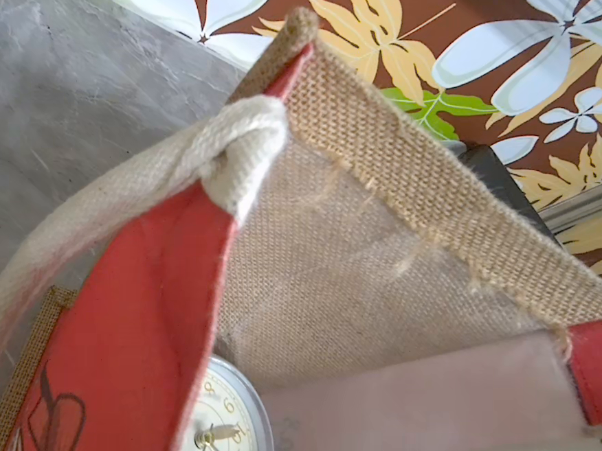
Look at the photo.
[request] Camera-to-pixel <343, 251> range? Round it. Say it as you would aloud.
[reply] twenty centimetres
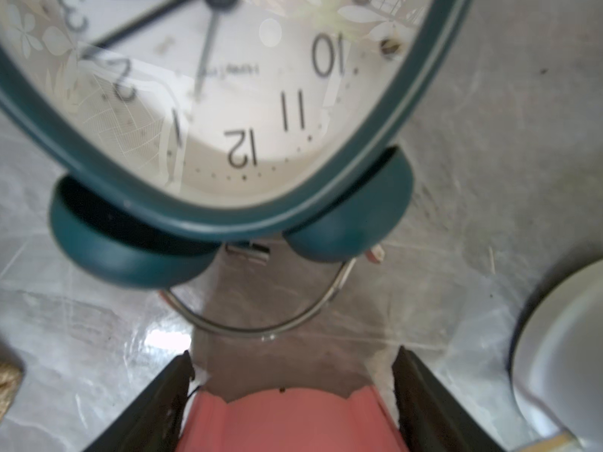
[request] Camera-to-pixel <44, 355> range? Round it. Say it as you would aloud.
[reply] nine centimetres
